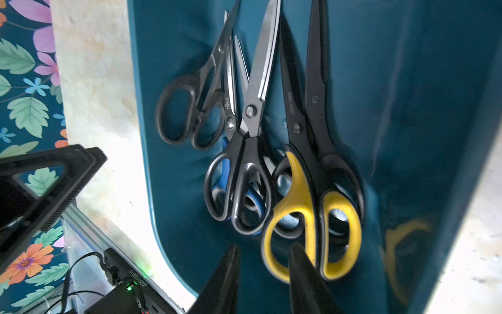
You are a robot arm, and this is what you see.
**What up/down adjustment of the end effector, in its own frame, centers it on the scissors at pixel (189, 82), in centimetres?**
up: 7.5

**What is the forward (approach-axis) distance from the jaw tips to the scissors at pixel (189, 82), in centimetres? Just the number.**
6.9

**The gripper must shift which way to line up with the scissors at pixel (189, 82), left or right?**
left

